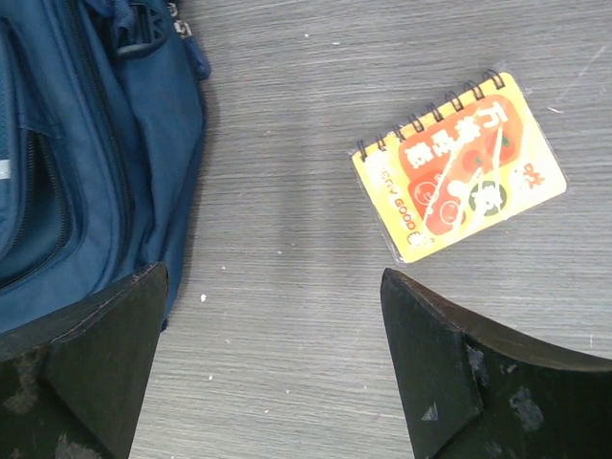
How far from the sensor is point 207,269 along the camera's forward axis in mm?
311

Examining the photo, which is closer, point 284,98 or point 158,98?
point 158,98

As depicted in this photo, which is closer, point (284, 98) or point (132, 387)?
point (132, 387)

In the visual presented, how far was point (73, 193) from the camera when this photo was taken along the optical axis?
8.45 inches

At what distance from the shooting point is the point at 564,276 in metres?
0.264

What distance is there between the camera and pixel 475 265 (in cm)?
27.3

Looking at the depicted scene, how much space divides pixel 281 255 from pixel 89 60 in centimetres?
17.2

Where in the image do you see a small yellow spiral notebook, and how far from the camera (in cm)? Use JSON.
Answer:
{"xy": [458, 163], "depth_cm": 26.1}

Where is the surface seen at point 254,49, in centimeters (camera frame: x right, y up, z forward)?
(-3.7, 13.0, 29.5)

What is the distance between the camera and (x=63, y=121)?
0.212m

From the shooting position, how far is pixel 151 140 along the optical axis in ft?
0.832

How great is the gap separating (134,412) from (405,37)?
26.5 cm

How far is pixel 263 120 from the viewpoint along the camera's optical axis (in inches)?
11.68

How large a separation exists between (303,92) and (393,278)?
7.55 inches

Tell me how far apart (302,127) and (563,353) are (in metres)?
0.238

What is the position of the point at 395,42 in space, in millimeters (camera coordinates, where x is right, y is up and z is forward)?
(58, 123, 276)

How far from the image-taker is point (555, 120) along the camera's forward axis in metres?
0.261
